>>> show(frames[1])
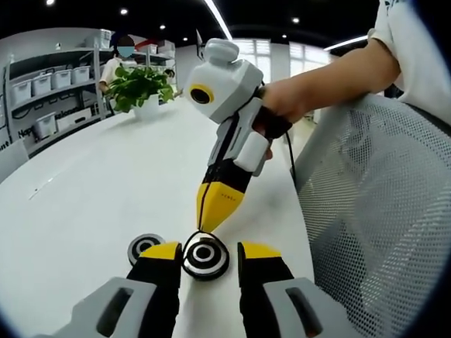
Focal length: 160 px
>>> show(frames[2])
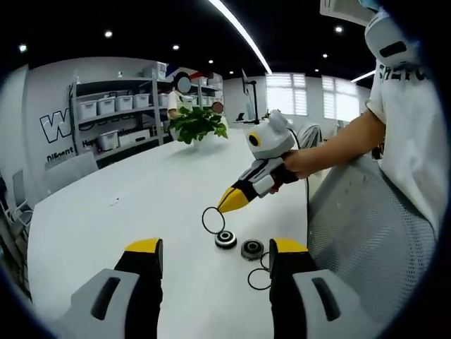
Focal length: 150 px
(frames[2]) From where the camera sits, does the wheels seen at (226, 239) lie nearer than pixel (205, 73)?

yes

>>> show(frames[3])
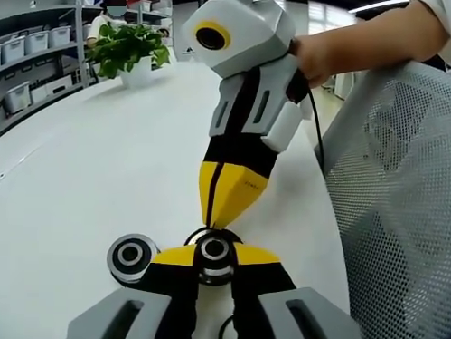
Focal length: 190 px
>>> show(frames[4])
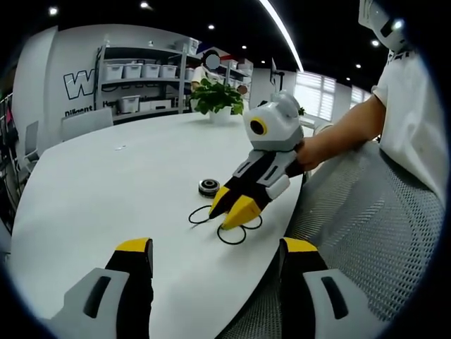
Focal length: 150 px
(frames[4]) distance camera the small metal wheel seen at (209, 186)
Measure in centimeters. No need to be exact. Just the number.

28

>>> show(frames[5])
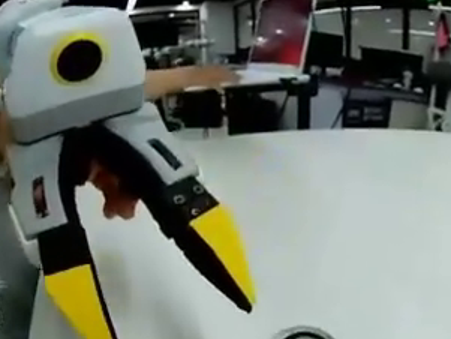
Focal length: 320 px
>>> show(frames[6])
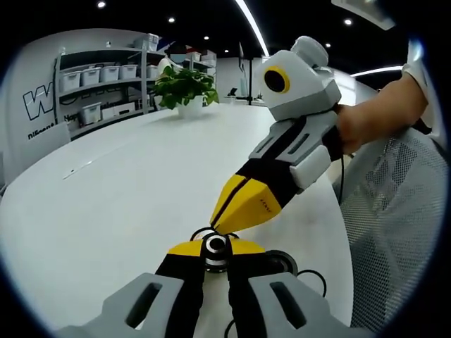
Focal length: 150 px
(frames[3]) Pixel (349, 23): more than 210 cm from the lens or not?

yes

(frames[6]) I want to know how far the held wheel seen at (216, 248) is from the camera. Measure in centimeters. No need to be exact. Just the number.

12

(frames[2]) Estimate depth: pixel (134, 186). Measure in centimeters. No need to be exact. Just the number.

54

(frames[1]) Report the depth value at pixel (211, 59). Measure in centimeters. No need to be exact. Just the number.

14

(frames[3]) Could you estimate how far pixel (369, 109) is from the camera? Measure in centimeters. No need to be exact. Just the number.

19

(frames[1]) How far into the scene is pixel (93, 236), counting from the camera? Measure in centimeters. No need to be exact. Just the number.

15

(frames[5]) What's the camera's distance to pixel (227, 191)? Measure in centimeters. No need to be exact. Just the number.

38

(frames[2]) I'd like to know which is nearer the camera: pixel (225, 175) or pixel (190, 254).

pixel (190, 254)

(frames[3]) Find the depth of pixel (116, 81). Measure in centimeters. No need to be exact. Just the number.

89

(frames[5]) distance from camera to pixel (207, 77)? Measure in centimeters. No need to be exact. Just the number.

63

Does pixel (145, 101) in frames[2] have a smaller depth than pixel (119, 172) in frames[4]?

no

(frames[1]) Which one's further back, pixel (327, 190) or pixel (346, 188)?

pixel (327, 190)

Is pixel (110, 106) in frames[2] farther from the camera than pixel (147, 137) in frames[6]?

yes

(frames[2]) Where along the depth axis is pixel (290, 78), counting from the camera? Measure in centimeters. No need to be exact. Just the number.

447

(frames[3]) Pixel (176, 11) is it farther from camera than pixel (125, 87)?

yes

